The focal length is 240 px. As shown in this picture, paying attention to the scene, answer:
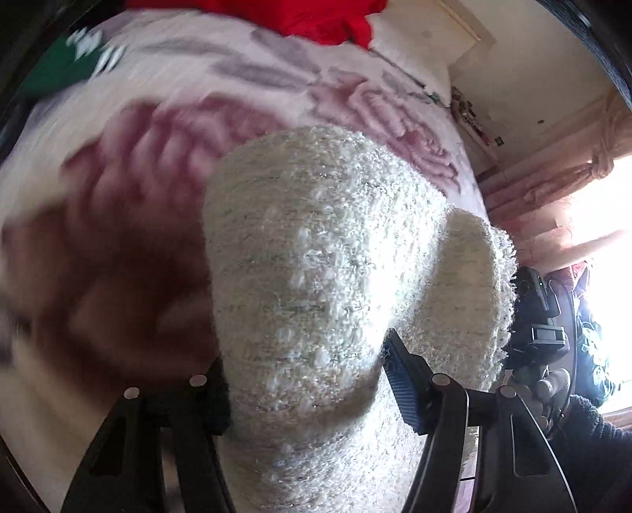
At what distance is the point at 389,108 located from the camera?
0.50 metres

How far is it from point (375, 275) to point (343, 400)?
5.5 centimetres

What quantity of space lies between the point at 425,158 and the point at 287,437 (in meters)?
0.59

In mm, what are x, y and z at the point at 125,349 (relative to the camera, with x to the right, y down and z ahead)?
(-158, 67, 141)

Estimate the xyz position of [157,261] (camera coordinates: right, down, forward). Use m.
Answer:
(-0.140, -0.005, 0.176)

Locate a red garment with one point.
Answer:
(327, 19)

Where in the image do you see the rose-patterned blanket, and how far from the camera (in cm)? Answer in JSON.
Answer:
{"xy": [157, 157], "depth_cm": 19.7}

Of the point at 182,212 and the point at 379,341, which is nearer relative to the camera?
the point at 379,341

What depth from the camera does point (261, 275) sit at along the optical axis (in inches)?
3.28

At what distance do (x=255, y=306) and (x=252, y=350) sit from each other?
0.02 meters

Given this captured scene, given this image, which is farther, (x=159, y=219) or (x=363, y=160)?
(x=159, y=219)

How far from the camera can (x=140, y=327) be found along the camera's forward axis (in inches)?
6.05

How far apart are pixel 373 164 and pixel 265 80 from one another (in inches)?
14.55

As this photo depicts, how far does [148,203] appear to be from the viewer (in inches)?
7.19

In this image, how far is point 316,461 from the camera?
78 millimetres

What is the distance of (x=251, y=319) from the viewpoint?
8.2cm

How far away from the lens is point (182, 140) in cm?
21.8

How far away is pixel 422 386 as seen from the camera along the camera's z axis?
0.247ft

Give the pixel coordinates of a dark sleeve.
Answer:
(593, 434)

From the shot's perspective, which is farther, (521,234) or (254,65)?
(521,234)

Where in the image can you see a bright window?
(608, 257)
